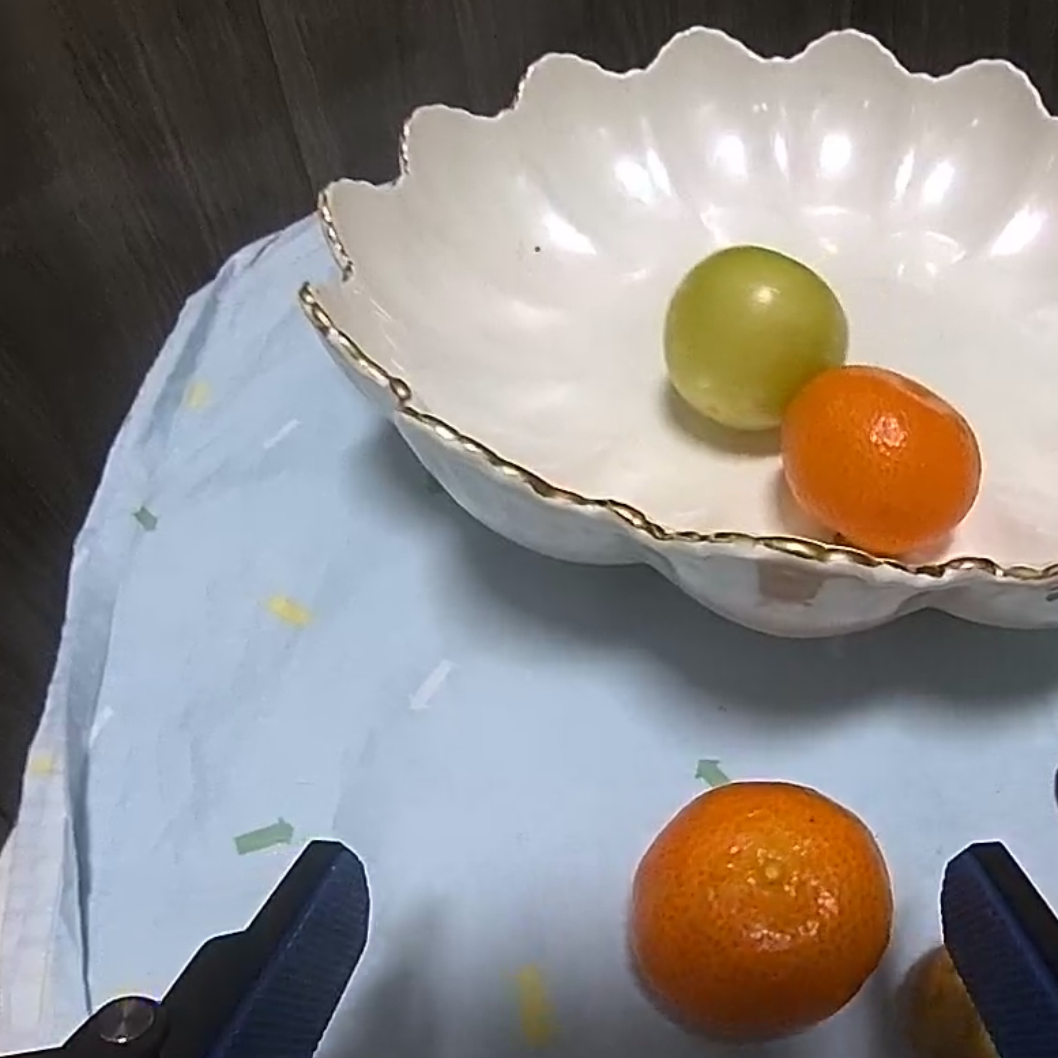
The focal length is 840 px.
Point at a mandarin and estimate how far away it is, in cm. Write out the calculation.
Location: (877, 452)
Opposite edges: (795, 397), (961, 519)
Size in the image = √((961 − 795)² + (519 − 397)²) = 206 px
Real size ≈ 4.5 cm
Distance = focal length × real size ÷ size in the image = 840 × 4.5 ÷ 206 = 18.3 cm
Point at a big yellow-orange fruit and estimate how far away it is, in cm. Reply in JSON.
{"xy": [764, 907], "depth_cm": 12.5}
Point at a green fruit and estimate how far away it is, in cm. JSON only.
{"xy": [756, 324], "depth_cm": 19.3}
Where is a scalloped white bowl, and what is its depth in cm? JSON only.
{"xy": [1013, 256], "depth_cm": 26.6}
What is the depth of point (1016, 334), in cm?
24.9
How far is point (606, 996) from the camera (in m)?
0.147
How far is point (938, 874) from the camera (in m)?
0.157
